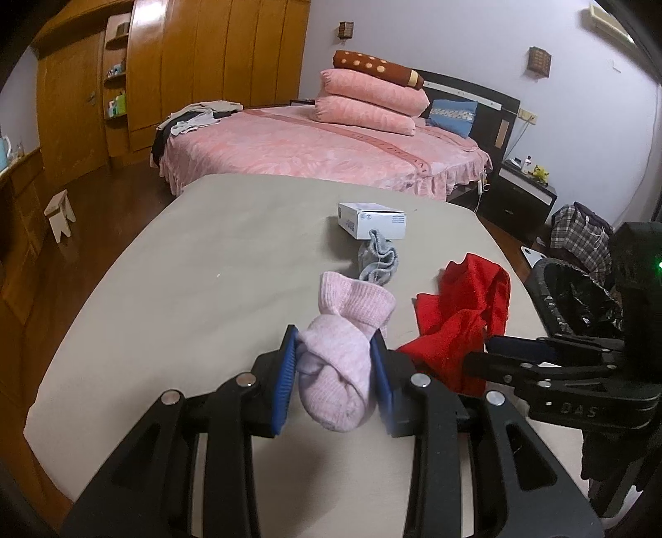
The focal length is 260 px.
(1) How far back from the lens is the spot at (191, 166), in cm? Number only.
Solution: 85
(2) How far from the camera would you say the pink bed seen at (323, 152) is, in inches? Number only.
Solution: 30
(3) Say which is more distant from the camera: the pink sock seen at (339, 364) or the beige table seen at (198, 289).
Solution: beige table
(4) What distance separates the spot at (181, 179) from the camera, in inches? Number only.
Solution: 39
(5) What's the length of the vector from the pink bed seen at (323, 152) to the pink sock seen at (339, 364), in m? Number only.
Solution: 0.81
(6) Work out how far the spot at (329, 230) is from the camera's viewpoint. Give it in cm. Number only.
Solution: 34
